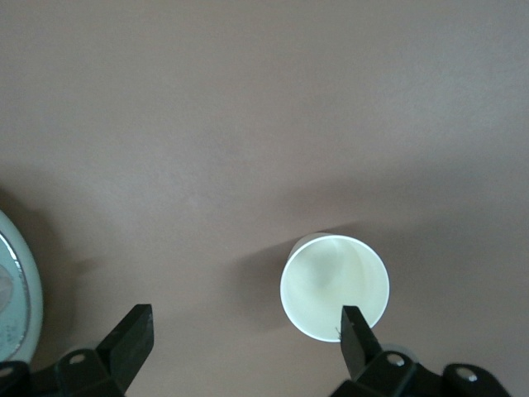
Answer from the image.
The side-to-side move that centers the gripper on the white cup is 7 centimeters to the right.
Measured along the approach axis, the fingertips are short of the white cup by 14 centimeters.
